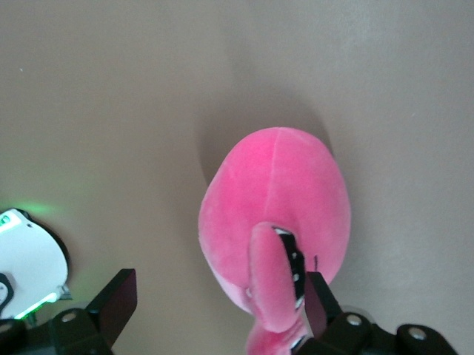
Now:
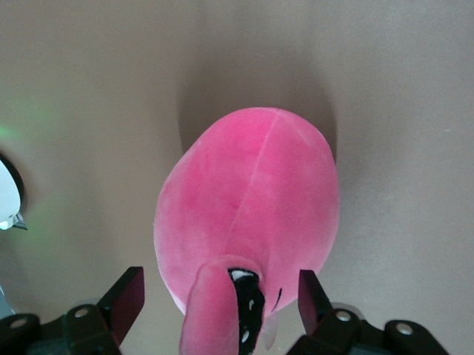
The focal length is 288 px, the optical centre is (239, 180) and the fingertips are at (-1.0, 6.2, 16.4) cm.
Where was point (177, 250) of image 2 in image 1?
[226, 242]
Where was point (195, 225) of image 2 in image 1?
[238, 216]
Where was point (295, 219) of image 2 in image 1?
[313, 196]
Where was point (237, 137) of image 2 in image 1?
[254, 149]
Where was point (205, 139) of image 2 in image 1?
[229, 159]
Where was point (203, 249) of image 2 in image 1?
[247, 231]
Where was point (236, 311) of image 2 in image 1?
[285, 252]
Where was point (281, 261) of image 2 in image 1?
[310, 230]
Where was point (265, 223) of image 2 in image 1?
[290, 202]
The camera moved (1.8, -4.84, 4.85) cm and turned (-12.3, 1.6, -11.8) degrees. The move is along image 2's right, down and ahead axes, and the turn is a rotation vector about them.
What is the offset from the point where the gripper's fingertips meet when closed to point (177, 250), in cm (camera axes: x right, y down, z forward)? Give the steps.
Same point in image 1: (226, 242)
Lens distortion: small
With the camera's turn undone = (226, 242) rotated by (12.3, -1.6, 11.8) degrees = (212, 175)
Disparity in y = 175 - 250 = -75 px
Pixels from centre = 175 - 180 = -5 px
Depth = (focal length × move down - pixels from centre × move ahead) / disparity = (288 × (-4.84) - (-5) × 4.85) / (-75) = (-1393.92 - (-24.25)) / (-75) = -1369.67 / (-75) = 18.3 cm
Right of the camera = (x - centre x) × depth / focal length = (177 - 239) × 18.3 / 288 = -3.9 cm
Down from the camera = (y - centre y) × depth / focal length = (250 - 180) × 18.3 / 288 = 4.4 cm
Offset = (right, down, depth) - fingertips = (-3.9, 4.4, 18.3) - (-1.0, 6.2, 16.4) = (-2.9, -1.8, 1.9) cm
If I closed now, would that point be between the fingertips? no
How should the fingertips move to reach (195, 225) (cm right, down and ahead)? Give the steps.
Same point in image 1: (238, 216)
Lens distortion: small
With the camera's turn undone = (238, 216) rotated by (12.3, -1.6, 11.8) degrees = (229, 153)
Disparity in y = 153 - 225 = -72 px
Pixels from centre = 153 - 180 = -27 px
Depth = (focal length × move down - pixels from centre × move ahead) / disparity = (288 × (-4.84) - (-27) × 4.85) / (-72) = (-1393.92 - (-130.95)) / (-72) = -1262.97 / (-72) = 17.5 cm
Right of the camera = (x - centre x) × depth / focal length = (195 - 239) × 17.5 / 288 = -2.7 cm
Down from the camera = (y - centre y) × depth / focal length = (225 - 180) × 17.5 / 288 = 2.7 cm
Offset = (right, down, depth) - fingertips = (-2.7, 2.7, 17.5) - (-1.0, 6.2, 16.4) = (-1.7, -3.5, 1.1) cm
If I closed now, would that point be between the fingertips? no
